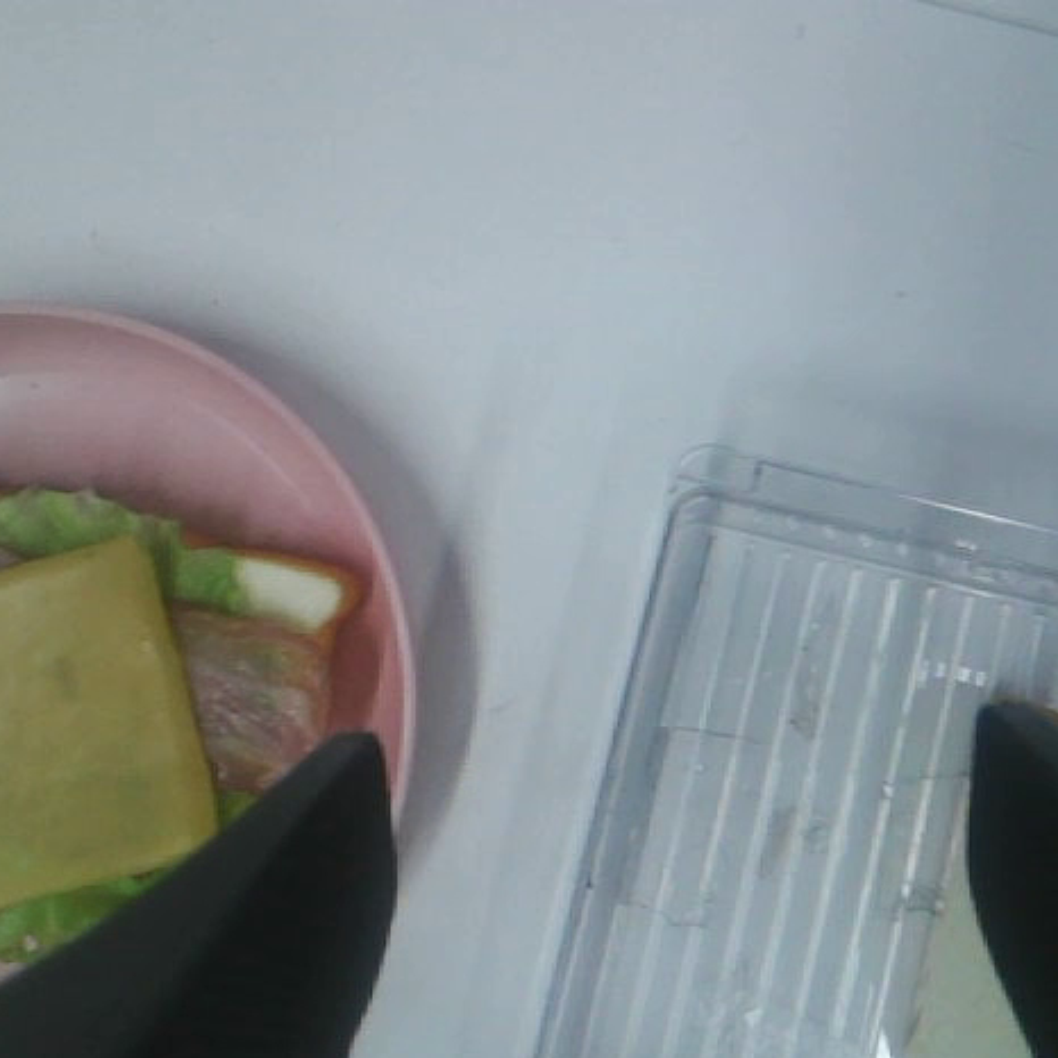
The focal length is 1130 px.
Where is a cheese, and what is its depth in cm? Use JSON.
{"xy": [76, 782], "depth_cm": 28.6}
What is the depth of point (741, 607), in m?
0.329
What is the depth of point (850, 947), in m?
0.327
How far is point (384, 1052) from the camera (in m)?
0.320
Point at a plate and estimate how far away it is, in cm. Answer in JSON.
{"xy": [55, 396], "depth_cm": 31.3}
